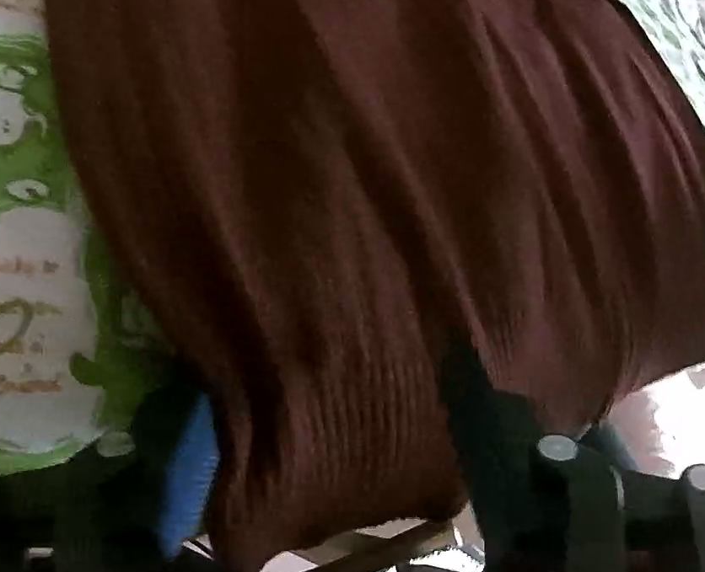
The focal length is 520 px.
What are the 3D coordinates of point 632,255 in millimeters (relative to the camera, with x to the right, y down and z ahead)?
(149, -12, 249)

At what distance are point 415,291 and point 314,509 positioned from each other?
67 mm

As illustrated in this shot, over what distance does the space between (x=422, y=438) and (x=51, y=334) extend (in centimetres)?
10.1

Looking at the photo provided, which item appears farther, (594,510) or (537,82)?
(537,82)

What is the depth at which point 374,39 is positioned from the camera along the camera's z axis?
172 mm

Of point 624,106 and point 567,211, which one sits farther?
point 624,106

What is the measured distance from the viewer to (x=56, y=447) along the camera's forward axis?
0.328 feet

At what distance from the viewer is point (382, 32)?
17.7cm

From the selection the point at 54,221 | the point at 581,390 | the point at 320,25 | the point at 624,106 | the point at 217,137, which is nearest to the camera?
the point at 54,221

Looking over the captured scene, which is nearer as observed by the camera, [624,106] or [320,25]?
[320,25]

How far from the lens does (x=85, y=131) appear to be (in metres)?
0.111

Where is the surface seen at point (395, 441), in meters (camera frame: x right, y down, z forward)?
(0.012, 0.044, 0.141)

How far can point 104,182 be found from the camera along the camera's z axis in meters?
0.112

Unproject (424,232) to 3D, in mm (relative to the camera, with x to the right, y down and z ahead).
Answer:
(21, -16, 152)

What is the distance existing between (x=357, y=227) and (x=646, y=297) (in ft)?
0.617

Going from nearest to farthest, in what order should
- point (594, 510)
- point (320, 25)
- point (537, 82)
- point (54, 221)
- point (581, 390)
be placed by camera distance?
point (594, 510) < point (54, 221) < point (320, 25) < point (581, 390) < point (537, 82)

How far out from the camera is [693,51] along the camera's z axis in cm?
54.4

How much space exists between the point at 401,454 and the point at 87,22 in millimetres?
149

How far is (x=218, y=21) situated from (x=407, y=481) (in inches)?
5.78

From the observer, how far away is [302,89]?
0.468 feet

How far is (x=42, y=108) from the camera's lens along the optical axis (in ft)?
0.360

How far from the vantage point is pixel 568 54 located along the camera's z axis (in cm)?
29.1

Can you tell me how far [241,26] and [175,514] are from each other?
13.3 centimetres
